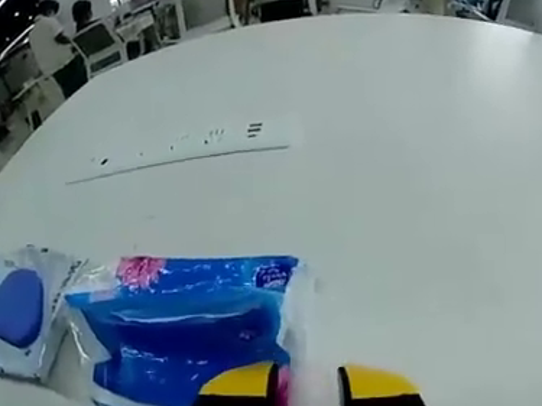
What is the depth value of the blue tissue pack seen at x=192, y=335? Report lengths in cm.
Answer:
about 12.6 cm
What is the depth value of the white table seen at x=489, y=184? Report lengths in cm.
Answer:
about 18.4 cm
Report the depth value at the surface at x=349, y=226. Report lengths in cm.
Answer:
about 18.7 cm
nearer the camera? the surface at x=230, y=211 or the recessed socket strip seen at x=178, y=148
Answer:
the surface at x=230, y=211
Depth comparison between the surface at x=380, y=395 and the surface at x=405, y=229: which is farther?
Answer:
the surface at x=405, y=229
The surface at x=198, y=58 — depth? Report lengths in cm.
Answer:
about 56.5 cm
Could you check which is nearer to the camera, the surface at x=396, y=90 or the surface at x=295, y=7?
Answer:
the surface at x=396, y=90
